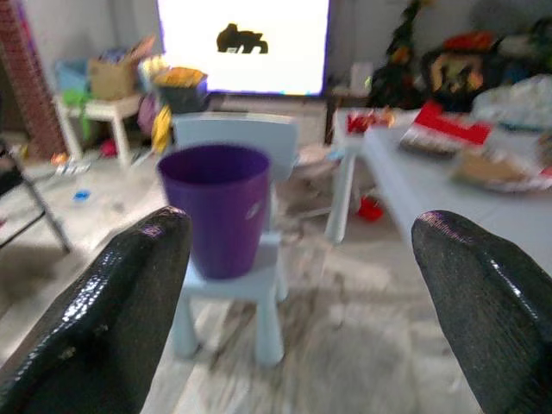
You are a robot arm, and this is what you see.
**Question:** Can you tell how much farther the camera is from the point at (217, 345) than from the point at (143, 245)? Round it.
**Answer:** Roughly 40 inches.

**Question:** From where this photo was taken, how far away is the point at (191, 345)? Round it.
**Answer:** Roughly 41 inches.

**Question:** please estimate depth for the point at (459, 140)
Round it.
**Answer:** Roughly 22 inches.

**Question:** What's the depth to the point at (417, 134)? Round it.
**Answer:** Roughly 22 inches.

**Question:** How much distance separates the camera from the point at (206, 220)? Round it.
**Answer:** Roughly 33 inches.

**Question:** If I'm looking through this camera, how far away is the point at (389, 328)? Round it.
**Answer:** Roughly 45 inches.

